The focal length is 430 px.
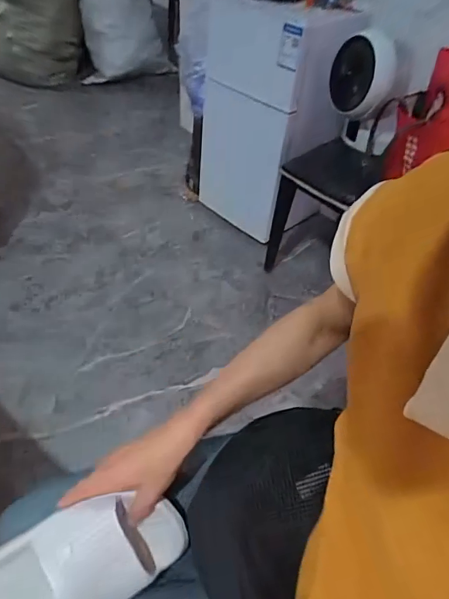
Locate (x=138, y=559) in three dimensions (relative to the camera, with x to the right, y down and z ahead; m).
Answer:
(-0.094, 0.285, 0.470)

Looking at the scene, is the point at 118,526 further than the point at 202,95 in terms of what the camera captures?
No

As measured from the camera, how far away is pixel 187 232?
1.839 meters

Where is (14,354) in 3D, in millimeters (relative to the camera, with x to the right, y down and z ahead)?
(-676, 176, 1379)

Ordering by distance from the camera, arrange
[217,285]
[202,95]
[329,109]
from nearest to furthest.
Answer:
[329,109], [217,285], [202,95]

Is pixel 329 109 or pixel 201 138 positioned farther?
pixel 201 138

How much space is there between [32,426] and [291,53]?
136.3cm

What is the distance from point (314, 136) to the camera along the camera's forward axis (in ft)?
4.798

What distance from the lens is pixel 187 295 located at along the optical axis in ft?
5.350

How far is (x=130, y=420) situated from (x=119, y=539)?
77.6cm

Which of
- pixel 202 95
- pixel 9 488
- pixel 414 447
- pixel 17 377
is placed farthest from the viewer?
pixel 202 95

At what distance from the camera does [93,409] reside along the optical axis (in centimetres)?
121.1

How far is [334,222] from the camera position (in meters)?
2.032

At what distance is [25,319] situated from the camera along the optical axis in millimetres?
1447

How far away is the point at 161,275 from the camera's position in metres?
1.688

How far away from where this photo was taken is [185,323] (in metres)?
1.527

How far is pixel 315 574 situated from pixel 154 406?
2.939ft

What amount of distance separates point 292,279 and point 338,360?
1099 mm

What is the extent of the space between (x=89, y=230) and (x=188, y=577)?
169.7cm

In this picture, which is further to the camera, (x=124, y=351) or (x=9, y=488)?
(x=124, y=351)

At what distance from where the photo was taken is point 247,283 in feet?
5.494

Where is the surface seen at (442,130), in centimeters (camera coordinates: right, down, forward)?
(57.0, -44.2, 112.3)

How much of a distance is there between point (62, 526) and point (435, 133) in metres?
1.207
